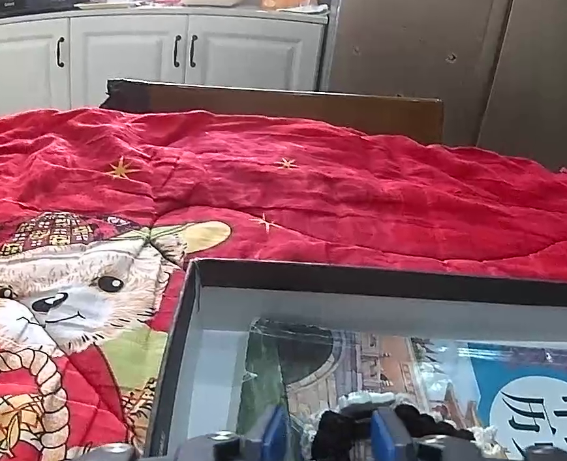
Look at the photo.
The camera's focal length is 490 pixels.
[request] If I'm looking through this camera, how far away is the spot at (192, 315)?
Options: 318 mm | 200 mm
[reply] 200 mm
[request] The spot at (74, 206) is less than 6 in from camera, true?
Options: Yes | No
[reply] No
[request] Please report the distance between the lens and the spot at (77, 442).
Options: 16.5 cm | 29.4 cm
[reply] 16.5 cm
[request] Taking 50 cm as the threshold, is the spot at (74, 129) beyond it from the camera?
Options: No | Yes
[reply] No
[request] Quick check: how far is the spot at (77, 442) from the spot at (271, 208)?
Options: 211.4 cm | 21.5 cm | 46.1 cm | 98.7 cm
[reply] 21.5 cm
